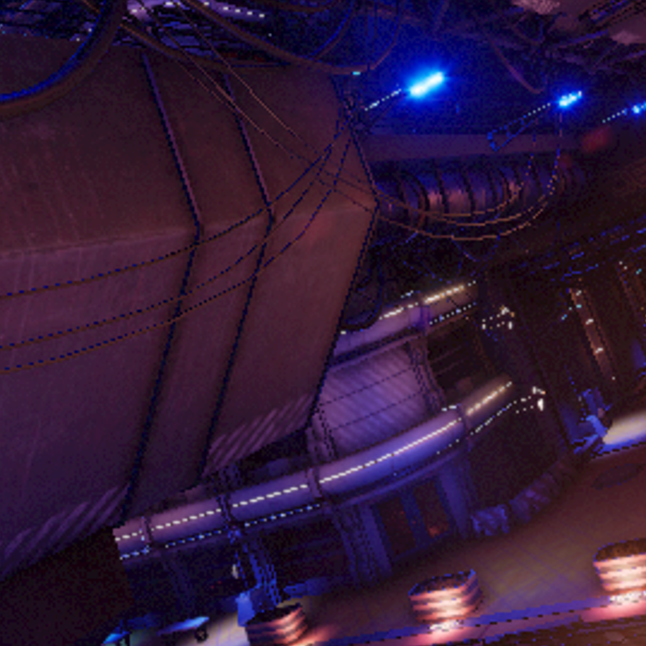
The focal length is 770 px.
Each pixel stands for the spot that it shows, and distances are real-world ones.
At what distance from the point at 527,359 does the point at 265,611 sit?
14.7 meters

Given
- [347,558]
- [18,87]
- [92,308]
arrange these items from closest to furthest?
[18,87] → [92,308] → [347,558]

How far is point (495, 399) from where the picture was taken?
32.8 metres

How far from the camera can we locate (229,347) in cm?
1294

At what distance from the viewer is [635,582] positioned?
20313 mm

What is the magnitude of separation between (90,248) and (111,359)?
1.85m

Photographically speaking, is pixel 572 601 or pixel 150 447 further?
pixel 572 601

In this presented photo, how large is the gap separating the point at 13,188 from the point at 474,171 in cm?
1552

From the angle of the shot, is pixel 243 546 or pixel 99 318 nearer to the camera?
pixel 99 318

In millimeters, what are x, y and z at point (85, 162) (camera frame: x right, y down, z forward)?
(-2821, -2057, 9939)

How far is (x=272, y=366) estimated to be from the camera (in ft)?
46.7

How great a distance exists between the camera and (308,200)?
503 inches

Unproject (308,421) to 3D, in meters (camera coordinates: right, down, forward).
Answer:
(-0.14, 1.80, 16.25)

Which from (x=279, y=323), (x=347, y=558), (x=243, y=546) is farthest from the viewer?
(x=243, y=546)

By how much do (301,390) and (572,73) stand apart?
69.2ft

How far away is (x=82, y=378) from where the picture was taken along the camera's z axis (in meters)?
10.8

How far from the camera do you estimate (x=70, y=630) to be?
12.2 metres

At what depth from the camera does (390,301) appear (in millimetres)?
30125

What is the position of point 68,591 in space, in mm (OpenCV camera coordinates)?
(-3277, 3472, 12307)

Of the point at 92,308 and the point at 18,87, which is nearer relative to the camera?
the point at 18,87

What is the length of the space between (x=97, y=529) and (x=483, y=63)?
85.9 ft

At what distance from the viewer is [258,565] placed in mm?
34233

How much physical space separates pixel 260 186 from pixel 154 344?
8.90ft
